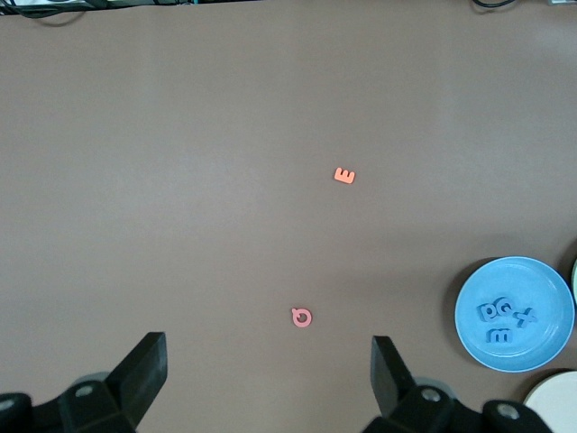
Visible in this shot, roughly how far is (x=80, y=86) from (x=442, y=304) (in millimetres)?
750

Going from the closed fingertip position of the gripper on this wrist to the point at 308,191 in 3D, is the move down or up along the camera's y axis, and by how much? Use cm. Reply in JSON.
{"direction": "up", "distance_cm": 11.2}

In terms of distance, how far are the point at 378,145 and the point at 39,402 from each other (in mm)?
774

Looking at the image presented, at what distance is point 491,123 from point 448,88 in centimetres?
9.6

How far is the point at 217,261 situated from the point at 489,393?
53.8cm

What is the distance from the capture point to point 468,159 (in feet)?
1.977

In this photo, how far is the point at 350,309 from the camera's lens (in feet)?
2.030

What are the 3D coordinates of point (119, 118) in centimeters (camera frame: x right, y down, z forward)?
(-30.6, -18.1, 61.8)

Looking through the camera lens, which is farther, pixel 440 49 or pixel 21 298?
pixel 21 298

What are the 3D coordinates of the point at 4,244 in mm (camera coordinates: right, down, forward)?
(-525, 45, 633)

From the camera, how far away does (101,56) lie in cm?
61.5

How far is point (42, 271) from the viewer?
632mm

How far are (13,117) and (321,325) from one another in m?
0.665

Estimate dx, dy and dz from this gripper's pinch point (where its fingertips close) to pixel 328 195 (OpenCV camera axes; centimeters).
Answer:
(7.6, -10.6, 44.8)

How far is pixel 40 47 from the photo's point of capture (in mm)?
617

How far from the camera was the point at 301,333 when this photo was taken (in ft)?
2.044

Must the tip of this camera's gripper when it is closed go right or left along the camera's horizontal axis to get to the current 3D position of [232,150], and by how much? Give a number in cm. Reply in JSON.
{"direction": "left", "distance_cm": 9.4}

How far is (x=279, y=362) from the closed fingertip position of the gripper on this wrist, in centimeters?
50.1

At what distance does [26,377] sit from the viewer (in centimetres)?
64.1

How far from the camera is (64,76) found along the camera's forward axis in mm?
618

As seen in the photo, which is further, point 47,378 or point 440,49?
point 47,378

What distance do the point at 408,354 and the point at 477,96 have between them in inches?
18.37

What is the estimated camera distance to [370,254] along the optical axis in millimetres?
614

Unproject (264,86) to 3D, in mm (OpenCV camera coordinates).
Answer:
(-47, -234, 608)
